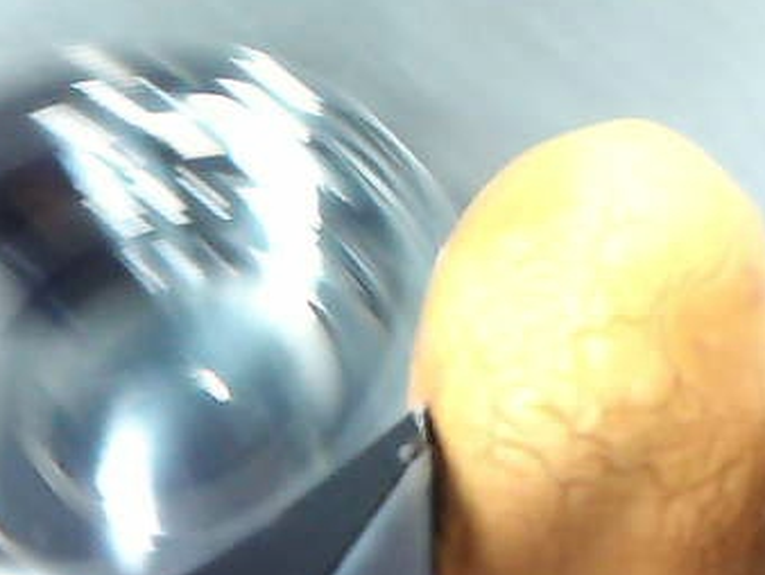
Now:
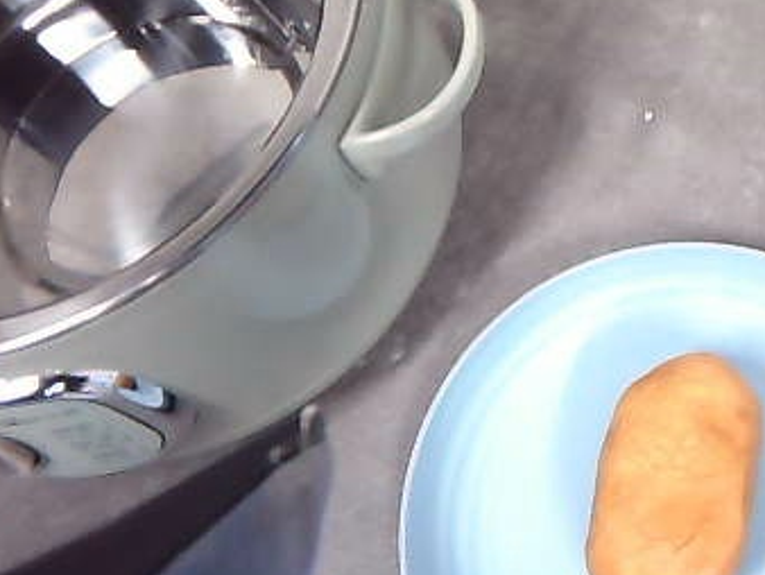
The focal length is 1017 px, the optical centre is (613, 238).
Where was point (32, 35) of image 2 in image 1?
[116, 246]
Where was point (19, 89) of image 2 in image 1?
[84, 287]
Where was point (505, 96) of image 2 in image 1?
hidden
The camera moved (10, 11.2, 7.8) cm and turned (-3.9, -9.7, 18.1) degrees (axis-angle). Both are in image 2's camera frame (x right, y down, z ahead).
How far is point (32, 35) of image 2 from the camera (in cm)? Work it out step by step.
Match in image 1: (116, 246)
Lens distortion: small
Corrected for the turn = (116, 246) rotated by (3.9, 9.7, -18.1) degrees = (328, 298)
Parallax in x = 328 - 32 = 296 px
Pixels from centre = 328 - 613 = -285 px
Depth = (focal length * move right - pixels from centre * move ahead) / parallax = (1017 * 10 - (-285) * 7.8) / 296 = (10170 - (-2223)) / 296 = 12393 / 296 = 41.9 cm
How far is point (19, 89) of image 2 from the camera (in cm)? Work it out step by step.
Match in image 1: (84, 287)
Lens distortion: small
Corrected for the turn = (84, 287) rotated by (3.9, 9.7, -18.1) degrees = (314, 342)
Parallax in x = 314 - 19 = 295 px
Pixels from centre = 314 - 613 = -299 px
Depth = (focal length * move right - pixels from centre * move ahead) / parallax = (1017 * 10 - (-299) * 7.8) / 295 = (10170 - (-2332.2)) / 295 = 12502.2 / 295 = 42.4 cm
